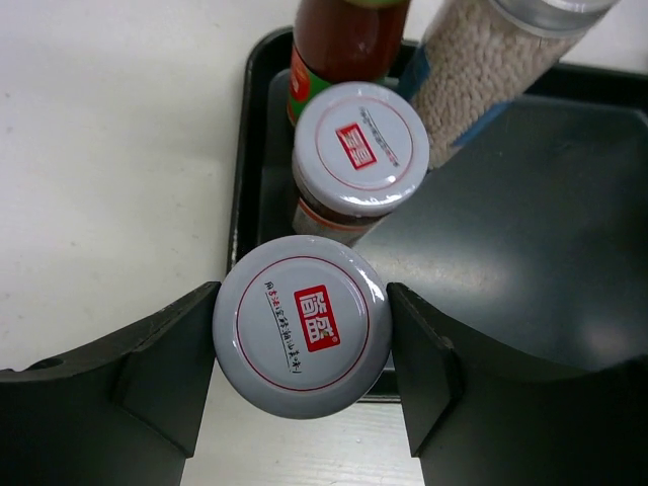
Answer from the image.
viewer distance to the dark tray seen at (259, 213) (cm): 26
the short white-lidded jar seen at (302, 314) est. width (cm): 6
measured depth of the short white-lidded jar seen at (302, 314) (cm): 13
